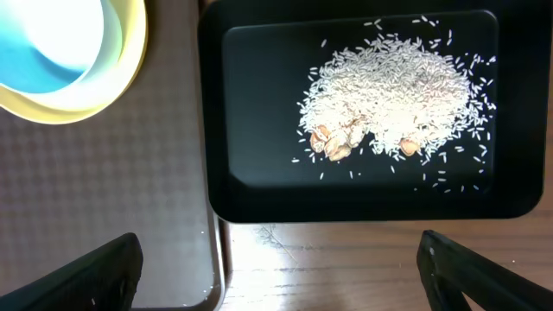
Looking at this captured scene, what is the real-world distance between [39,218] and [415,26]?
1.384 ft

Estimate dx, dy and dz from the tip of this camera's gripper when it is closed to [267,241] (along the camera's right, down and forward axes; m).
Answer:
(-0.006, 0.053, 0.189)

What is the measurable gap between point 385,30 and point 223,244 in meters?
0.26

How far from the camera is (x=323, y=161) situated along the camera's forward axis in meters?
0.27

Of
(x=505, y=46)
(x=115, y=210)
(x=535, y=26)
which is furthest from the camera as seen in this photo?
(x=115, y=210)

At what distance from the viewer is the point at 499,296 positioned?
0.201 feet

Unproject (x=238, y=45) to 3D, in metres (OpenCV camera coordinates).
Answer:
(-0.033, -0.102, 0.263)

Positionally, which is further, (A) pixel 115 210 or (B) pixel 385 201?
(A) pixel 115 210

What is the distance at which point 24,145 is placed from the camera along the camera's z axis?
0.946 feet

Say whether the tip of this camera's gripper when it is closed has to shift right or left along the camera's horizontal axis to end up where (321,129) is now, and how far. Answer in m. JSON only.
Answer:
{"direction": "right", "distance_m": 0.045}

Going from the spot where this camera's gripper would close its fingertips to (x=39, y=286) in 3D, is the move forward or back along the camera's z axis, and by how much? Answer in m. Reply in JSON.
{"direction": "back", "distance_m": 0.033}

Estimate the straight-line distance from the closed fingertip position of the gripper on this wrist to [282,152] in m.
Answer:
0.18

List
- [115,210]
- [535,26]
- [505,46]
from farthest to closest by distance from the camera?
1. [115,210]
2. [505,46]
3. [535,26]

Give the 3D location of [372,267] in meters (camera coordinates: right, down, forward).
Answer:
(0.099, 0.113, 0.279)

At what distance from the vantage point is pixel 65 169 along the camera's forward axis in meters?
0.29

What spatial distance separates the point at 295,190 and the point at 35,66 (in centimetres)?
27.7

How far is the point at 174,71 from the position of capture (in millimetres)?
269

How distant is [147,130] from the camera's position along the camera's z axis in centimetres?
27.8

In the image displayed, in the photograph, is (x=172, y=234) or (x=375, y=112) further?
(x=172, y=234)

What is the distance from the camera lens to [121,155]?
282 millimetres

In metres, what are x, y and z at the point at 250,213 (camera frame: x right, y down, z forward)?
(-0.022, 0.055, 0.257)

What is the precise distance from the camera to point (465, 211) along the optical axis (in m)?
0.24

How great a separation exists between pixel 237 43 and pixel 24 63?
202 mm

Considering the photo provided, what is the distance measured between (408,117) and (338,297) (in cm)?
19.1

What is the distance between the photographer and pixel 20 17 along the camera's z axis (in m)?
0.27

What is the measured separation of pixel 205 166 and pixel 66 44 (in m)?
0.19

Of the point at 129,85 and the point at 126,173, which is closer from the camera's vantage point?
the point at 129,85
